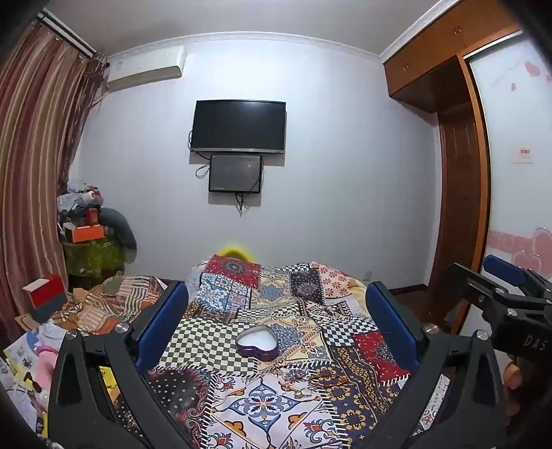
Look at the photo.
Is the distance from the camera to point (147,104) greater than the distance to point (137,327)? yes
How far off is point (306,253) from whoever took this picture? ~1.78m
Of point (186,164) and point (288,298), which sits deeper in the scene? point (186,164)
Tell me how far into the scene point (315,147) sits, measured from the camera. ~1.67m
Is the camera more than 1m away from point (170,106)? yes
